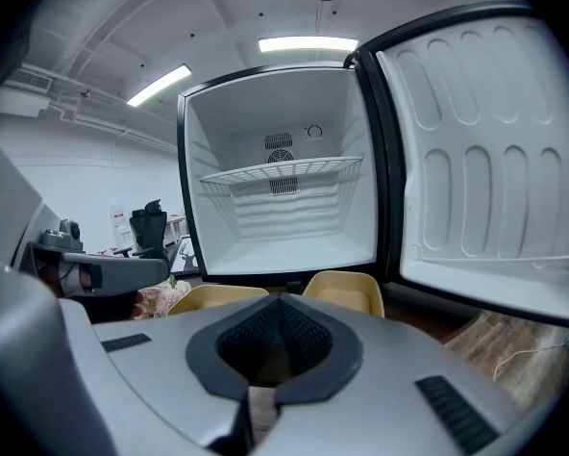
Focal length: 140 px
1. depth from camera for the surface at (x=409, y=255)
17.8 cm.
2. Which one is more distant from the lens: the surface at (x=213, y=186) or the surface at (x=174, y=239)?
The surface at (x=174, y=239).
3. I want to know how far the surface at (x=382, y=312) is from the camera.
16.0 cm.
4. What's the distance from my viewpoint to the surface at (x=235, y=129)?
40.1 cm.
